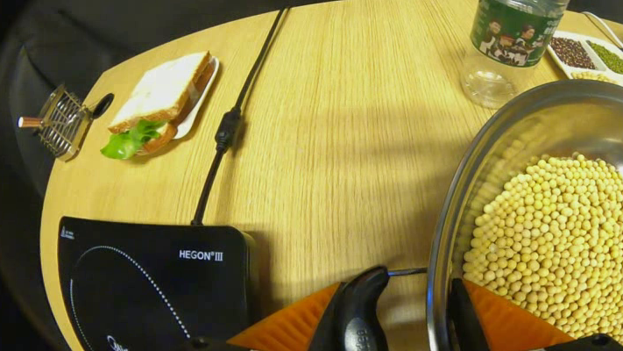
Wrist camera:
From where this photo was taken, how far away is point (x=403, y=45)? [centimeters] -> 26.3
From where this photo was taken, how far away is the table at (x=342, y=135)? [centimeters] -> 22.6
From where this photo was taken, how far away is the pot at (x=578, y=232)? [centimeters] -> 11.8
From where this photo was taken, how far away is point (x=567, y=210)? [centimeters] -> 12.8
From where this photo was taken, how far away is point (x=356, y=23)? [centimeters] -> 29.9
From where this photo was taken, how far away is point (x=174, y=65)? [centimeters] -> 28.7
